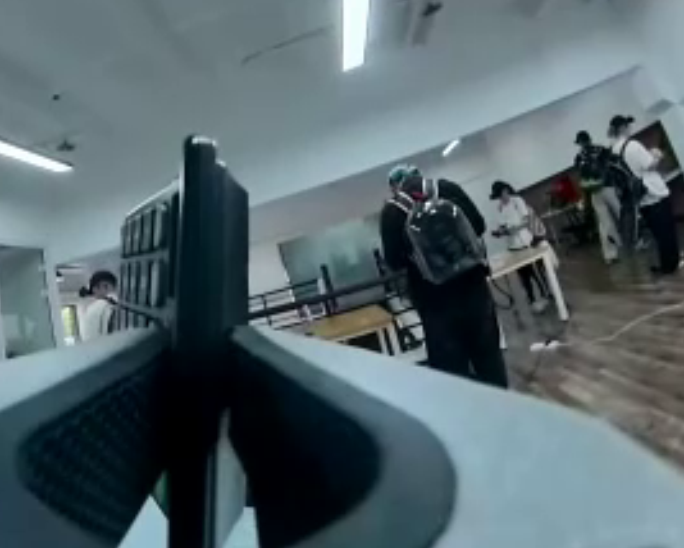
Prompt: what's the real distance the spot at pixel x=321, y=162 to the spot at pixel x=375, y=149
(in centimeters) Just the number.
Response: 61

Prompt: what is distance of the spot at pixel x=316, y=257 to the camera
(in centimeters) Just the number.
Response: 945

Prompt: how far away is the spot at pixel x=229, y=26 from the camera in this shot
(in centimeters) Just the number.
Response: 294

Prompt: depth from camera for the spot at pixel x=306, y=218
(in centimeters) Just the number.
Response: 887

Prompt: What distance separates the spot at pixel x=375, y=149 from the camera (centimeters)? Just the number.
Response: 422

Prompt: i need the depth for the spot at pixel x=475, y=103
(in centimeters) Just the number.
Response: 421

